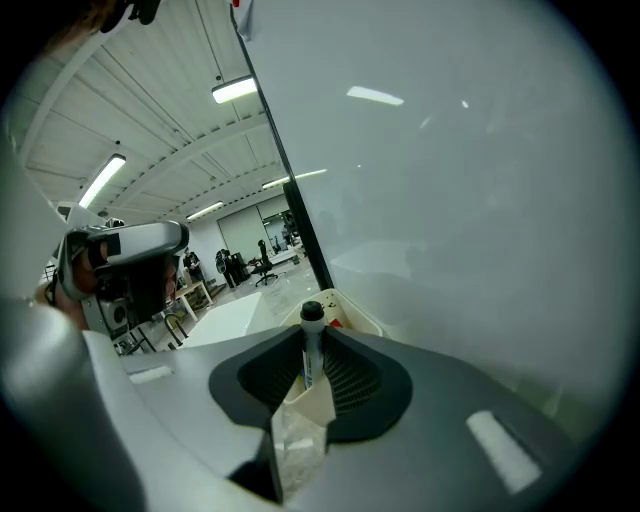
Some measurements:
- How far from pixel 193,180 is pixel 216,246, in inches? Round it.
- 77 inches
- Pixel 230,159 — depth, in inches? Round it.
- 98 inches
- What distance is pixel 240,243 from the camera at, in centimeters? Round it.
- 395 centimeters
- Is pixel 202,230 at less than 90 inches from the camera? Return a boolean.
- false
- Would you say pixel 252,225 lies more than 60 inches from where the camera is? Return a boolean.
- true
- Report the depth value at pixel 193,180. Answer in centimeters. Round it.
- 249 centimeters
